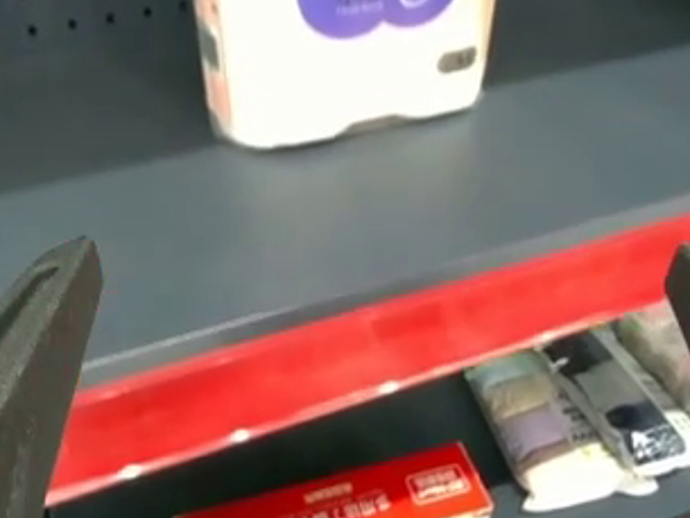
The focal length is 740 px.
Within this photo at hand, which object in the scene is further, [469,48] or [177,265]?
[469,48]

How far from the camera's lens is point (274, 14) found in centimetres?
35.4

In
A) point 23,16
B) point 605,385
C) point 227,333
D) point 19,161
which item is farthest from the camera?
point 605,385

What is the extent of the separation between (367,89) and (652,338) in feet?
1.875

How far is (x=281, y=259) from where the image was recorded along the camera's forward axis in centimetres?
33.5

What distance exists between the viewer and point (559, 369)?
0.761m

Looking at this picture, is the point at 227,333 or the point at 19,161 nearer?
the point at 227,333

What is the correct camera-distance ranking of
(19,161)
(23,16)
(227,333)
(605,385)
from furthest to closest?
(605,385)
(23,16)
(19,161)
(227,333)

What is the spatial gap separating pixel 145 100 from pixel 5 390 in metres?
0.383

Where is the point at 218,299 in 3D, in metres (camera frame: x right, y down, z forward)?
(-0.055, 0.018, 0.315)

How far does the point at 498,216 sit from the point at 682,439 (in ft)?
1.566

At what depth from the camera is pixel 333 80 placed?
0.385 meters

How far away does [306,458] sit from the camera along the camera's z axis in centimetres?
76.1

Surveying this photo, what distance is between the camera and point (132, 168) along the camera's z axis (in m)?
0.394

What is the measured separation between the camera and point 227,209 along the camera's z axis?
0.364m

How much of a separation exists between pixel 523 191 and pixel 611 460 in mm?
436

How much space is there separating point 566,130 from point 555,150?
0.024 m

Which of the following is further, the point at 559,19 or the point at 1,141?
the point at 559,19

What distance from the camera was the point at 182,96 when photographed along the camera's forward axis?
1.486 feet

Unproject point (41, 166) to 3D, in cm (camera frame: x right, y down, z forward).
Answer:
(-16.4, -5.0, 39.7)

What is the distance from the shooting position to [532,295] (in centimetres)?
34.1

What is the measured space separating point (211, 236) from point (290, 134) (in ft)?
0.264

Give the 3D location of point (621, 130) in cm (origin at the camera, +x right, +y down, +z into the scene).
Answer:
(15.4, -7.2, 41.9)
